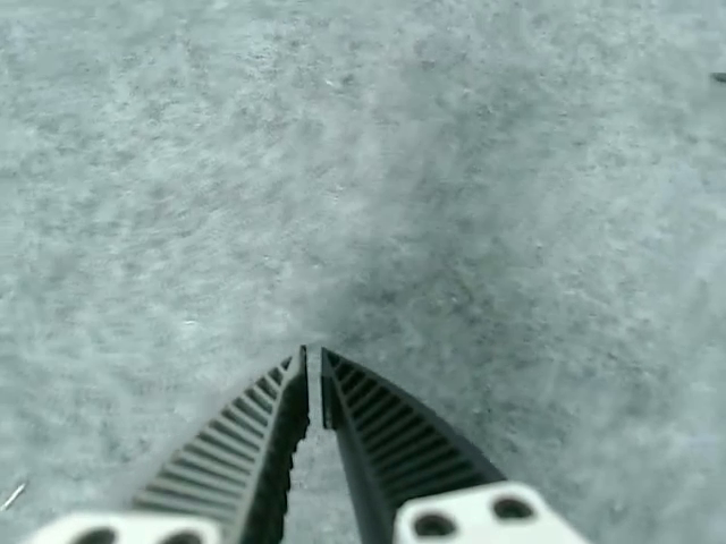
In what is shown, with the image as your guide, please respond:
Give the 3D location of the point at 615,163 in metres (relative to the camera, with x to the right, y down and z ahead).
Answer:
(0.095, -0.040, 0.192)

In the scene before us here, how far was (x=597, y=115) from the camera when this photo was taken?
0.640 feet

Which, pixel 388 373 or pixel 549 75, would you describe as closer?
pixel 388 373

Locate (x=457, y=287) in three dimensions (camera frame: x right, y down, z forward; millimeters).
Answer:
(34, 5, 180)

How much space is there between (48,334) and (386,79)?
5.81 inches

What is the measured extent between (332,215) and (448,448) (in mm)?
108

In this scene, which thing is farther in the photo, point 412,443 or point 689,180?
point 689,180

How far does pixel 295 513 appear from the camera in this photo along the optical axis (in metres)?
0.164

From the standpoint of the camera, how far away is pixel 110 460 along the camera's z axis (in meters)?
0.164

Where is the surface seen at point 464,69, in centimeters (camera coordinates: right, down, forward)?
(3.9, -7.7, 19.5)

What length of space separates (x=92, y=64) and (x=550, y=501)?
221 millimetres

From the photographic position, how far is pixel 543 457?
172 millimetres

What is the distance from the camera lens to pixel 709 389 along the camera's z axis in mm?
179

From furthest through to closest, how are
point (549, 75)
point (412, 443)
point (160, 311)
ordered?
point (549, 75)
point (160, 311)
point (412, 443)

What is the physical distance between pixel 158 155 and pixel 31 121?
46 mm

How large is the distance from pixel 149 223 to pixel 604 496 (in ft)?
0.588

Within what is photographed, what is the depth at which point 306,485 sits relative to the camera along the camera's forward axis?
16.6 centimetres

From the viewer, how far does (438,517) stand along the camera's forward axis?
0.237ft

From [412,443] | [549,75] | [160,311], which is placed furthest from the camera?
[549,75]

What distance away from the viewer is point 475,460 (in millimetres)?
88

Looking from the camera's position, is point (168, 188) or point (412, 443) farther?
point (168, 188)

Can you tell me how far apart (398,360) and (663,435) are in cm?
9.4

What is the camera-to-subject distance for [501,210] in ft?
0.610
